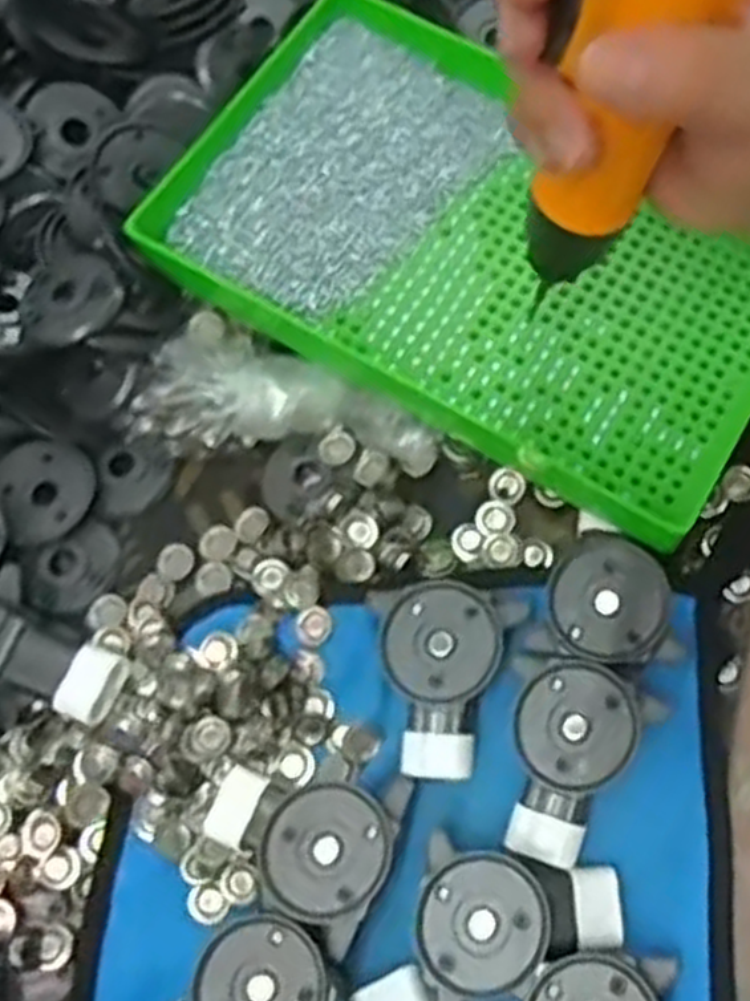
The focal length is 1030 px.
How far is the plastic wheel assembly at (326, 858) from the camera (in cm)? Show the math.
Endpoints: (412, 782), (324, 947)
True span ≈ 6.3 cm
Apparent span = √((412 - 324)² + (947 - 782)²) = 187 px
Distance from the camera = focal length · true span / apparent span = 1030 · 6.3 / 187 = 34.7 cm
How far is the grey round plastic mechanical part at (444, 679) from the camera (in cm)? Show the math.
Endpoints: (445, 580), (445, 782)
True span ≈ 7.2 cm
Apparent span = 782 - 580 = 202 px
Distance from the camera = focal length · true span / apparent span = 1030 · 7.2 / 202 = 36.7 cm
